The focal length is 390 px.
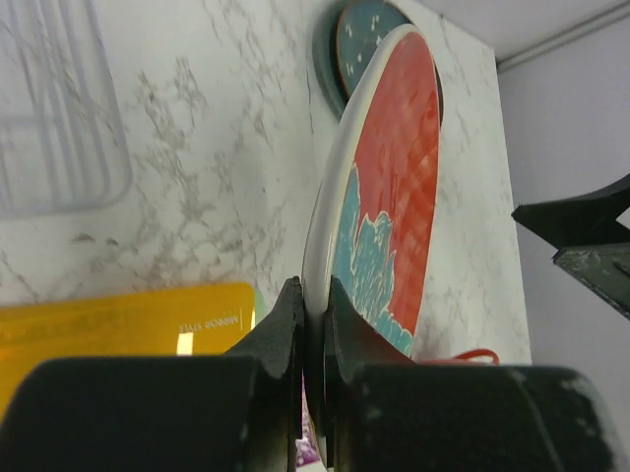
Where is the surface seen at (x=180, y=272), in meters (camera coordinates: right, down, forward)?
(-0.124, 0.032, 0.342)

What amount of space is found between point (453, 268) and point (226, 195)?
396 mm

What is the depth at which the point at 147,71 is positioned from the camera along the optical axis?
342 millimetres

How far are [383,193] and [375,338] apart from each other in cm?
13.3

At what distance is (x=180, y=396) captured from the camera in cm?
3.2

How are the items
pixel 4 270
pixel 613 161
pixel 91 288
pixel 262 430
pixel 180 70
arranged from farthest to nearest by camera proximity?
1. pixel 613 161
2. pixel 180 70
3. pixel 91 288
4. pixel 4 270
5. pixel 262 430

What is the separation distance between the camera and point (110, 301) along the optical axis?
29.1cm

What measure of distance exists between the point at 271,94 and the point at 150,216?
0.633ft

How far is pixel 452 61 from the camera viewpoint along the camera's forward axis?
691 millimetres

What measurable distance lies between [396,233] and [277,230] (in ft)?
0.635

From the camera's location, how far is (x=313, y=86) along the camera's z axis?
0.468 meters

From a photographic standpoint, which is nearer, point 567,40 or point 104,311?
point 104,311

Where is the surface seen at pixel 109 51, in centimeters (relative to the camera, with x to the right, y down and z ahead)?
(-17.9, -15.8, 32.4)

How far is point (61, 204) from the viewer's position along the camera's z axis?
290 mm

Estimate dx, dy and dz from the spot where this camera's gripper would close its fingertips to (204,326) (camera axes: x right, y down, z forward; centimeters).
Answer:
(-9.7, 5.8, 17.6)

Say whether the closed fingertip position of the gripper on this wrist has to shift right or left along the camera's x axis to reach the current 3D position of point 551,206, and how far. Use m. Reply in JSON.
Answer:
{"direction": "right", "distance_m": 0.206}

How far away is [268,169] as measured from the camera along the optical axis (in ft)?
1.356

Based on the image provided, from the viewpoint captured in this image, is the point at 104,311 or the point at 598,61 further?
the point at 598,61

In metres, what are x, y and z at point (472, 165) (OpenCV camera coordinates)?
(0.273, -0.129, 0.693)

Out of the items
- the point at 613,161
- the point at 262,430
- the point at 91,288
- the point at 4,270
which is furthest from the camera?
the point at 613,161

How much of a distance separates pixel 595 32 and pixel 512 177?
300mm

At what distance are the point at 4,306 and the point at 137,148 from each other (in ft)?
0.502

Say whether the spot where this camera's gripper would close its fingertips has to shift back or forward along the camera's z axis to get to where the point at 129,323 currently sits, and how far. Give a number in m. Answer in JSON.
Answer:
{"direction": "forward", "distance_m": 0.143}

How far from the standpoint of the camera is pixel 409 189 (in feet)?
0.797

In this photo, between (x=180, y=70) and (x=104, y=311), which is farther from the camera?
(x=180, y=70)

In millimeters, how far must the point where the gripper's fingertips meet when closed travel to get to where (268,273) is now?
256

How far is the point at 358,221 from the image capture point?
0.590 feet
